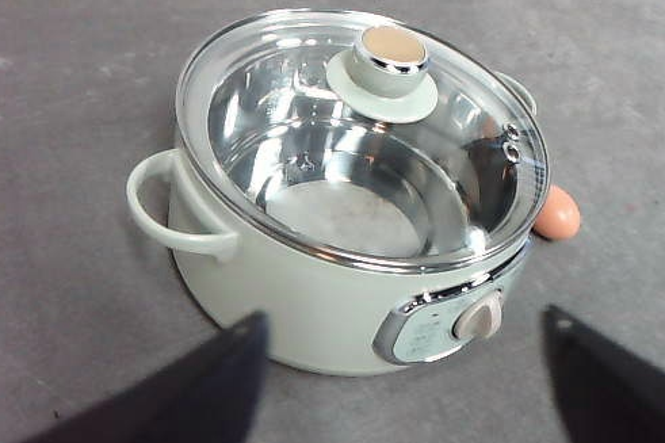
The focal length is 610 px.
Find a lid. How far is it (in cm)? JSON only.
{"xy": [348, 132], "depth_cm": 47.8}
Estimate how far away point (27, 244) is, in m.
0.419
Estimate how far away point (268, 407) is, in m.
0.389
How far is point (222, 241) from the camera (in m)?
0.320
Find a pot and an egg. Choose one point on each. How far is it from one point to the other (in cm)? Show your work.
Pot: pixel (355, 170), depth ≈ 50.0 cm
Egg: pixel (560, 217), depth ≈ 54.1 cm
Difference in the image plane ≈ 18.1 cm
Depth difference = 54.1 - 50.0 = 4.1 cm
Total distance = √(difference in the image plane² + depth difference²) = √(18.1² + 4.1²) = 18.6 cm
